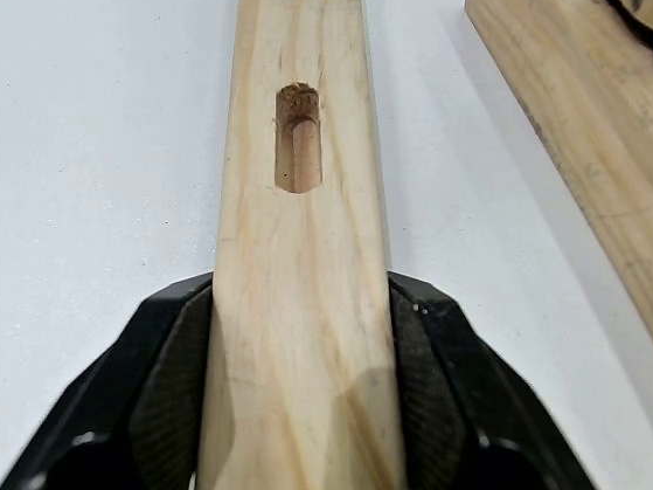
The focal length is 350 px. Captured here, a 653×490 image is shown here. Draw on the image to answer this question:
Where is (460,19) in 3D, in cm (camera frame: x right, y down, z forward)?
(4.9, -8.3, 13.8)

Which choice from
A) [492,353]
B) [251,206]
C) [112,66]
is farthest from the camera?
[112,66]

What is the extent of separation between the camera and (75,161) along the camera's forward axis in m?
0.11

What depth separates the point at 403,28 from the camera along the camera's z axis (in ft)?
0.42

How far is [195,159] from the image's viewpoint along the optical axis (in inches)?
4.26

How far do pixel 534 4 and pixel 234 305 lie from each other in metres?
0.14

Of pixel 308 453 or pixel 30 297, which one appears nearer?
pixel 308 453

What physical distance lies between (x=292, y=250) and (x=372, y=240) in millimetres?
19

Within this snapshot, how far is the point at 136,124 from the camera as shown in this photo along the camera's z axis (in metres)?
0.11

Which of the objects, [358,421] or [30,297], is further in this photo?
[30,297]

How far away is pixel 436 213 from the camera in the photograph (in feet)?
0.35

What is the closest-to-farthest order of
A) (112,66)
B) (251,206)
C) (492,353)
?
(492,353) < (251,206) < (112,66)

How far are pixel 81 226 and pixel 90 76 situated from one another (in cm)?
5.7

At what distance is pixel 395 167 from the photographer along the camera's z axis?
109 millimetres

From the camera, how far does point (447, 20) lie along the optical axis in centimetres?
13.6

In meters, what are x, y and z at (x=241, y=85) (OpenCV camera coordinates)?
(-0.025, -0.046, 0.106)

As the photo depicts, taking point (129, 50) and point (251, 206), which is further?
point (129, 50)

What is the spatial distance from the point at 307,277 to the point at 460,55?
0.333 feet

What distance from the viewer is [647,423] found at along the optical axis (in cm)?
8.8

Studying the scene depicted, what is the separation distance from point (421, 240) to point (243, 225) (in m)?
0.05

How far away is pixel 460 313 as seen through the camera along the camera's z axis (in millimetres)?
68

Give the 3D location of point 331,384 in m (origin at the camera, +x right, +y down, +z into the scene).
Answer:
(0.001, 0.028, 0.071)

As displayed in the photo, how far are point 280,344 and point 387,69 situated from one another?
0.317ft
